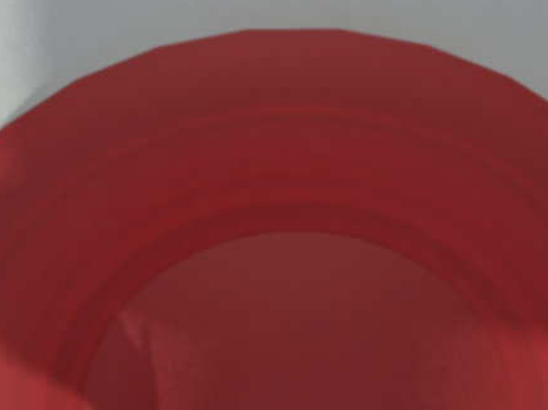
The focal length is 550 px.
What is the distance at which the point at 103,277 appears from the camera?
0.11 metres

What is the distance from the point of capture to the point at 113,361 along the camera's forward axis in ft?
0.38

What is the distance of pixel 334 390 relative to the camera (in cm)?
11.6

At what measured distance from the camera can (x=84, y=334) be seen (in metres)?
0.11

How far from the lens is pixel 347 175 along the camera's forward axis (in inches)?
3.99

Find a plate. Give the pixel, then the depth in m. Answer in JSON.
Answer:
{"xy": [291, 319], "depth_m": 0.114}

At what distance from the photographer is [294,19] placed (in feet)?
0.35

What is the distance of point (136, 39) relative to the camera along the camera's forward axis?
0.355 ft

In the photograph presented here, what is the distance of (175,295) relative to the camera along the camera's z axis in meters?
0.11
